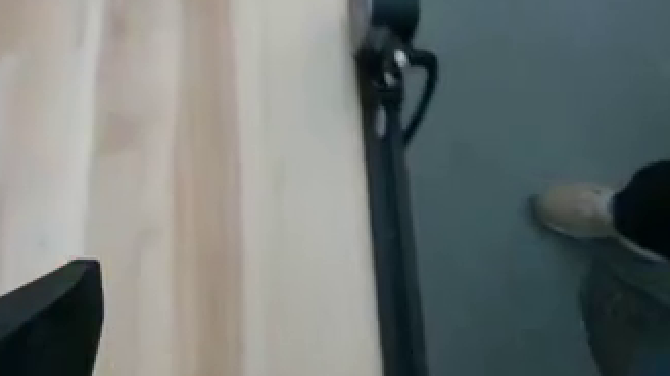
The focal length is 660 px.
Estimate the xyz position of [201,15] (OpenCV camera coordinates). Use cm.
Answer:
(-7.6, -9.8, 36.7)

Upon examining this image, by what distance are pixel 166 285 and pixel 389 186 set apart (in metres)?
0.121

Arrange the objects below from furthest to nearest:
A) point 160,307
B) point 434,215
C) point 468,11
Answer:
point 468,11
point 434,215
point 160,307

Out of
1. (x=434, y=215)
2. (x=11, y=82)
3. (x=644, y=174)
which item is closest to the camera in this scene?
(x=11, y=82)

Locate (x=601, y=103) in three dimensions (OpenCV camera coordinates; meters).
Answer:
(0.513, -0.165, 1.315)

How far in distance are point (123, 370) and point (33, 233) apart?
3.21 inches

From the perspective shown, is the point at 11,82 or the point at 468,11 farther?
the point at 468,11

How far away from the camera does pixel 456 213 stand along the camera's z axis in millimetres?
1203

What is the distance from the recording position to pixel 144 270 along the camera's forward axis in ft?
1.031

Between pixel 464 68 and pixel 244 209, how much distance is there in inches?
41.37

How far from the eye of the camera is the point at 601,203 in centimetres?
113.8

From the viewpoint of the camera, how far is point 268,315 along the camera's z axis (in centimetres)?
31.3

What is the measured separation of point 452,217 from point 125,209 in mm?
931

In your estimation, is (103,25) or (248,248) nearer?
(248,248)

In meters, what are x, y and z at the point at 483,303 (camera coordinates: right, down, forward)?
(0.249, 0.196, 1.152)

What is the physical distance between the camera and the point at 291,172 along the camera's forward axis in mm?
339

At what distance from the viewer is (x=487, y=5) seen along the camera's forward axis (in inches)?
53.75

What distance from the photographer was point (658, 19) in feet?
4.574

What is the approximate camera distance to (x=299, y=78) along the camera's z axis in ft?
1.175

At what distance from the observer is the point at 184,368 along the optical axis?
0.301 m

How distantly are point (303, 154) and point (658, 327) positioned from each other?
261 millimetres

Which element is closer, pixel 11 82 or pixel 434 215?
pixel 11 82
